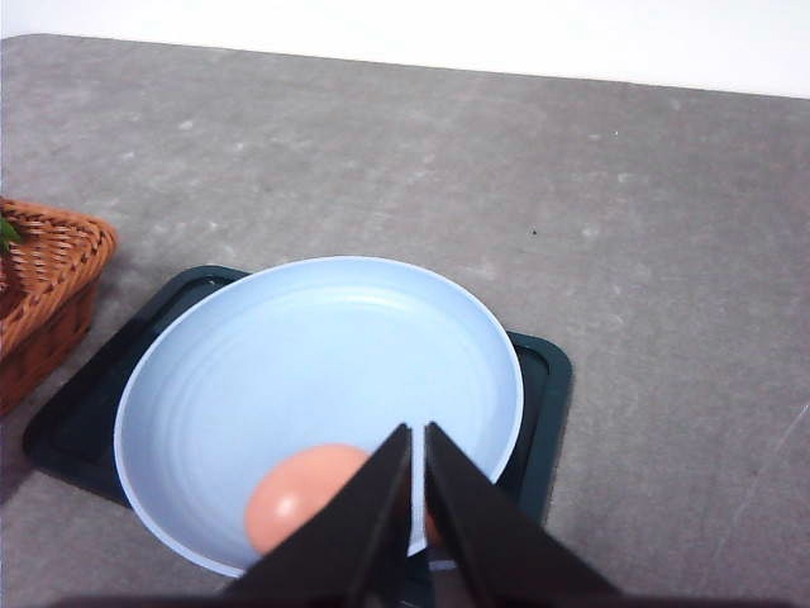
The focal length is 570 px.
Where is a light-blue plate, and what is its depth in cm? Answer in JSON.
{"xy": [310, 354], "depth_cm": 33.3}
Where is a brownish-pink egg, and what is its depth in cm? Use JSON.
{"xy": [299, 487], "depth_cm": 22.9}
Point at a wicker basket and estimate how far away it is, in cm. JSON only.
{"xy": [38, 316], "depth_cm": 29.3}
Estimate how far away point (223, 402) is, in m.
0.31
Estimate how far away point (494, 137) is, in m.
0.53
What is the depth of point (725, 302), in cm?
36.2
